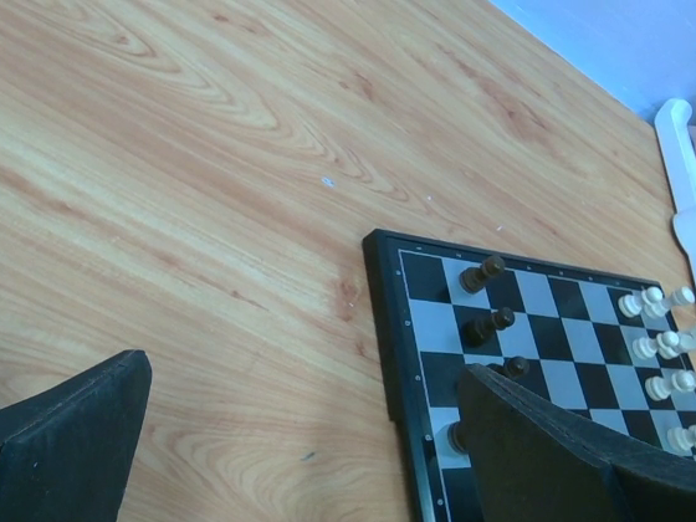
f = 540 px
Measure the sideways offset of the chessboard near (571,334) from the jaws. 17.8 cm right
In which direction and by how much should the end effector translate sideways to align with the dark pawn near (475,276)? 10.2 cm right
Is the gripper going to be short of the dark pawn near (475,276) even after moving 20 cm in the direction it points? nope
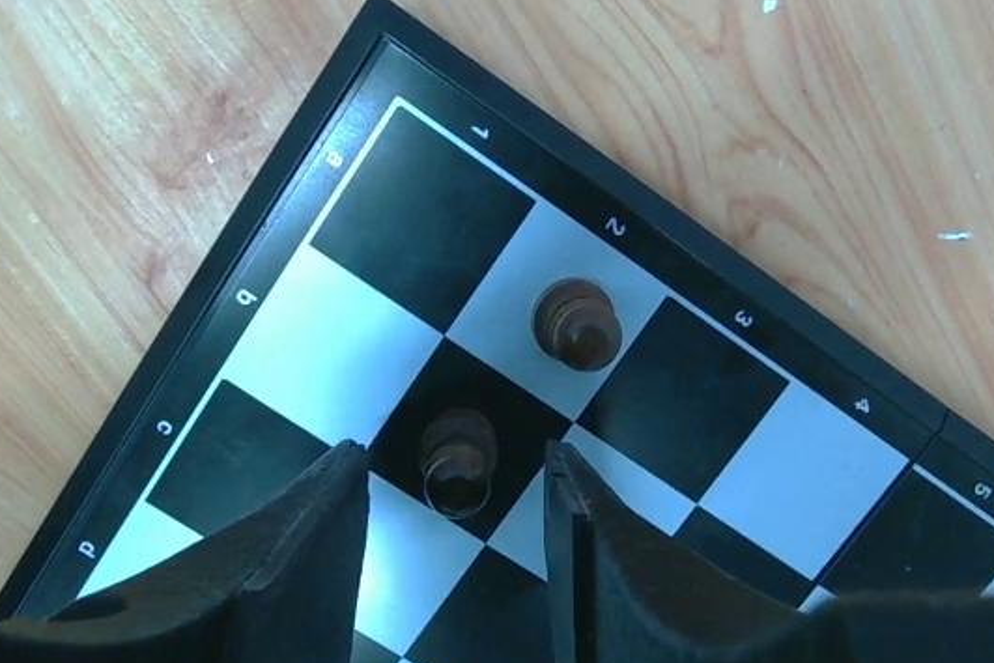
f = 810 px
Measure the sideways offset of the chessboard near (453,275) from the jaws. 0.1 cm left
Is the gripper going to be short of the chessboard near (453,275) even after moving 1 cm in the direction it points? yep
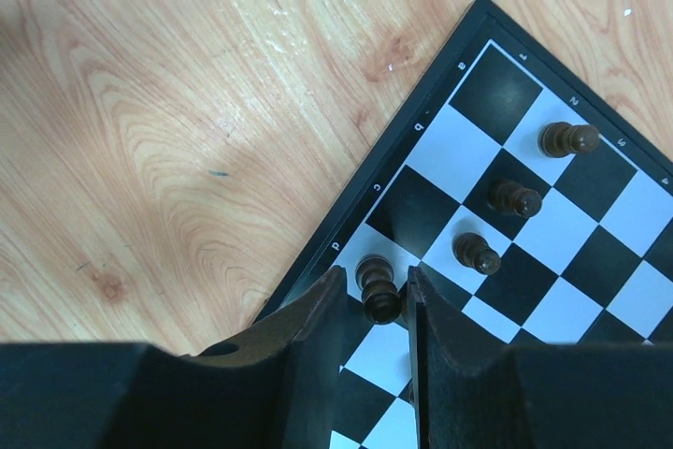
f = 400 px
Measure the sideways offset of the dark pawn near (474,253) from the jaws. 4.0 cm right
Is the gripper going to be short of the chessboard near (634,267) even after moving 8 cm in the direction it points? nope
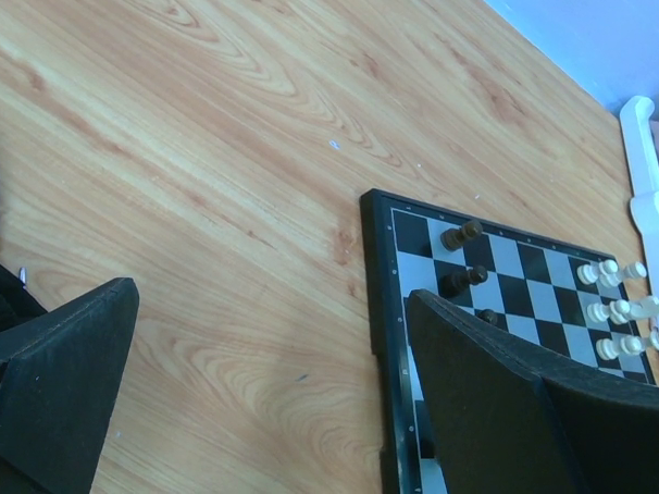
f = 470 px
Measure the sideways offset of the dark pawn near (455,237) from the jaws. 12.7 cm right
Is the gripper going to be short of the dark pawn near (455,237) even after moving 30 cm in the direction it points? nope
